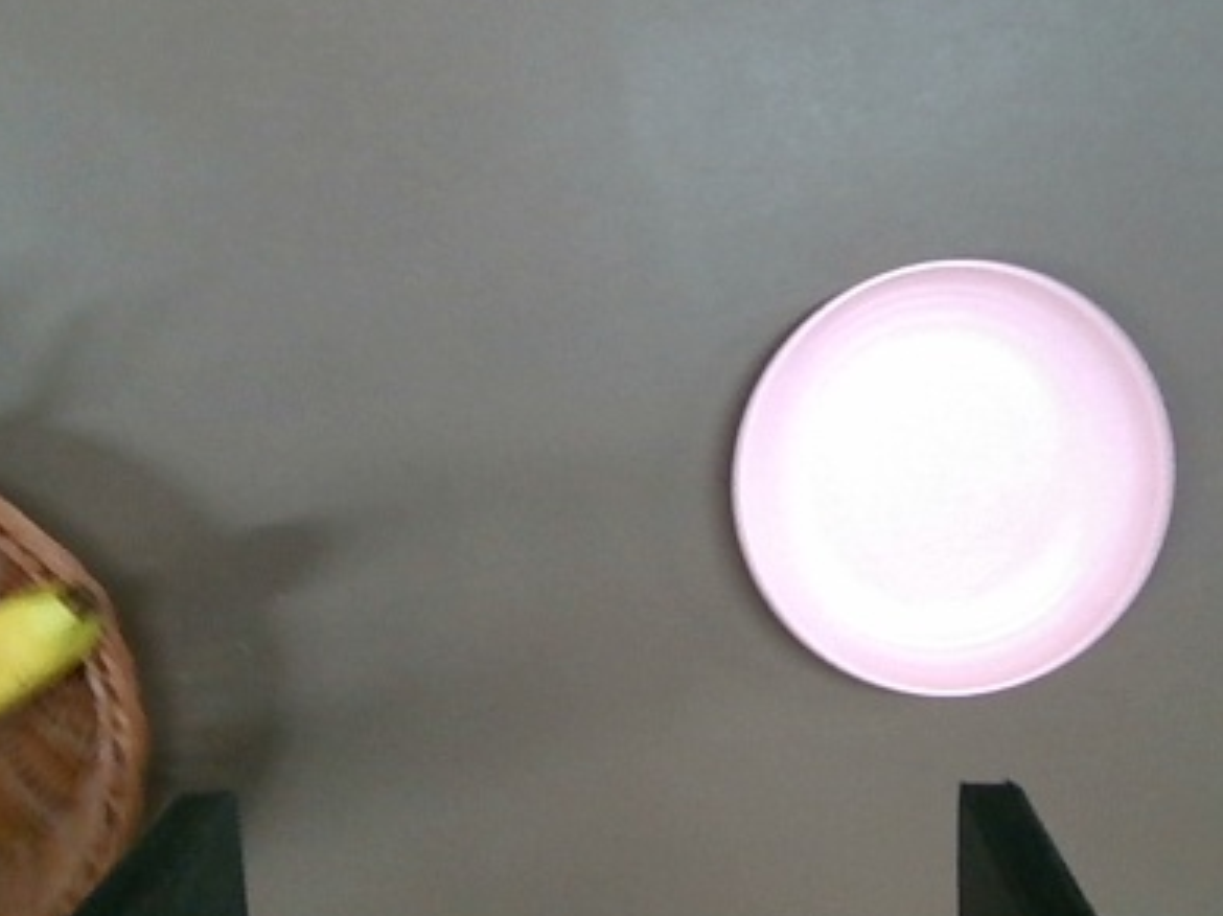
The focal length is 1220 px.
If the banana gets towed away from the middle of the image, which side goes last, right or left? right
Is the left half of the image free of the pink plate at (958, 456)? yes
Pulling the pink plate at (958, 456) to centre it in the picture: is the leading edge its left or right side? left
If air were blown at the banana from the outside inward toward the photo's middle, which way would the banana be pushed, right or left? right
